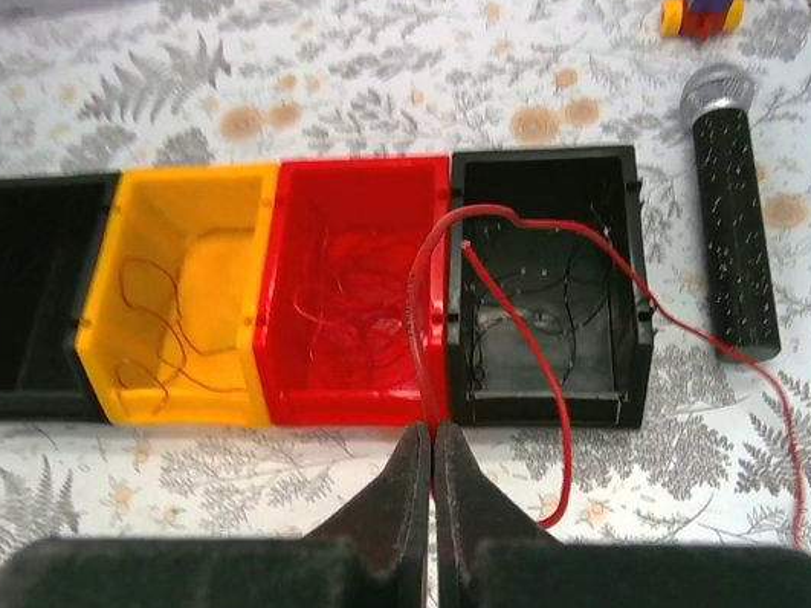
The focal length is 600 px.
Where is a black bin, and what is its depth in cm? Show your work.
Location: (23, 254)
Endpoints: (35, 179), (35, 419)
Apparent size = 419 − 179 = 240 px
Physical size ≈ 17.8 cm
Distance = focal length × physical size / apparent size = 600 × 17.8 / 240 = 44.5 cm
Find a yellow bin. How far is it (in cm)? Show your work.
Location: (170, 312)
Endpoints: (171, 423), (179, 169)
Apparent size = √((179 − 171)² + (423 − 169)²) = 254 px
Physical size ≈ 18.2 cm
Distance = focal length × physical size / apparent size = 600 × 18.2 / 254 = 43.0 cm
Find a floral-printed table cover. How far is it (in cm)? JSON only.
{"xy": [278, 72], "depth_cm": 55.5}
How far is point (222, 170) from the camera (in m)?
0.425
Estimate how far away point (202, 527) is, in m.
0.419
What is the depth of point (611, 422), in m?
0.375
